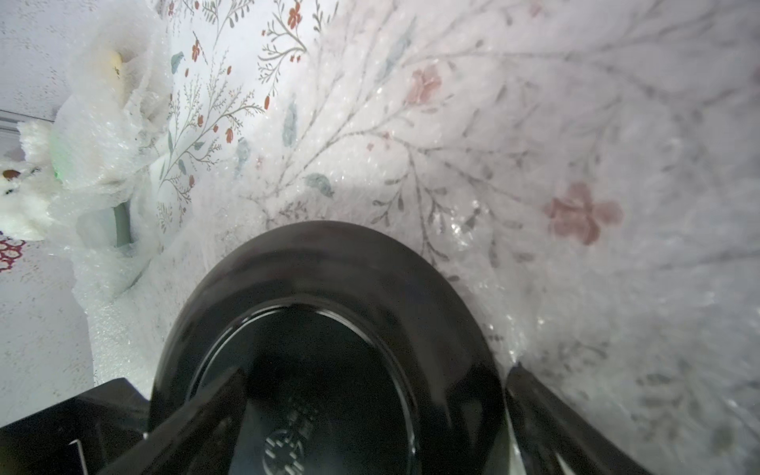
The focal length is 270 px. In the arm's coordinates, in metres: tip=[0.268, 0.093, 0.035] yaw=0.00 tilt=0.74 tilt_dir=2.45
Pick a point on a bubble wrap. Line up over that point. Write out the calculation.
Bubble wrap: pixel (539, 139)
Spot straight below the gripper: (418, 352)
Error right in the image ≈ 0.046 m
Error up in the image ≈ 0.082 m
Image right, in the arm's axes = (cos(yaw), sin(yaw)) = (cos(0.00), sin(0.00)) = (1.000, 0.000)
Image up, in the arm's axes = (-sin(yaw), cos(yaw)) = (0.000, 1.000)
Move = error right × image right + error up × image up = 0.046 × (1.000, 0.000) + 0.082 × (0.000, 1.000) = (0.046, 0.082) m
Goal = tip + move = (0.268, 0.093) + (0.046, 0.082) = (0.314, 0.175) m
Distance to move = √(0.046² + 0.082²) = 0.094 m
Lined up before the move (within 0.02 m)? 0.094 ≥ 0.02, so no
